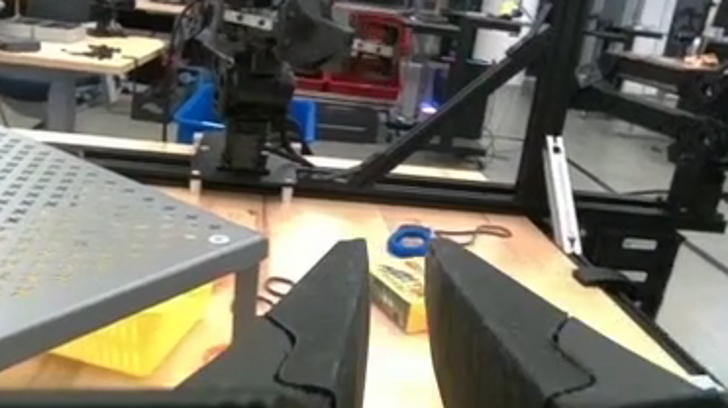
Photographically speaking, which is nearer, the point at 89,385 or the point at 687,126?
the point at 89,385

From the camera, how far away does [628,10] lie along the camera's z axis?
15.205 ft

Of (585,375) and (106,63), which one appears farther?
(106,63)

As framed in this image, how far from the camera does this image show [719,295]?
2.796 metres

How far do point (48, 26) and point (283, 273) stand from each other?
6.330 ft

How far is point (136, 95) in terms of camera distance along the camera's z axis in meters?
2.245

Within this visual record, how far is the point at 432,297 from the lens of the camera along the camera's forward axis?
0.097m

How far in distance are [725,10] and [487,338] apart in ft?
17.638

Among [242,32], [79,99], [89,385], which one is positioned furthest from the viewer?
[79,99]

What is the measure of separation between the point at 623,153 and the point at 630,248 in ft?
12.565

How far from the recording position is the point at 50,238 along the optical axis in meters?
0.264

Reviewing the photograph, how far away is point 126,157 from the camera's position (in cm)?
77.2

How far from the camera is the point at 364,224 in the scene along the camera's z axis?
0.712 metres

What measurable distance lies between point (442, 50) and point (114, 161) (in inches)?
133.36

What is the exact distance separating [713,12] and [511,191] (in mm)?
4631

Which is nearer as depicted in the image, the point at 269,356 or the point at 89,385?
the point at 269,356

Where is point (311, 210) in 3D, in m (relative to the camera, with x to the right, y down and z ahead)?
(-0.061, 0.007, 0.728)

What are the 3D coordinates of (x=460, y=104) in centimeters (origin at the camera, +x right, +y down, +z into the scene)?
(11.6, -12.1, 77.2)

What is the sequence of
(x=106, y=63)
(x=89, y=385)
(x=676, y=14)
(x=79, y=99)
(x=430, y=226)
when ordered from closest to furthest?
(x=89, y=385) → (x=430, y=226) → (x=106, y=63) → (x=79, y=99) → (x=676, y=14)

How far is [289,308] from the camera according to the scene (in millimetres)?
79

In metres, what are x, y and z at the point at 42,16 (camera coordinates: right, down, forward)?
(-1.228, -0.713, 2.323)

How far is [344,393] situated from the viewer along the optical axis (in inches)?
2.77

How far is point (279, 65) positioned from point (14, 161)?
1.285ft
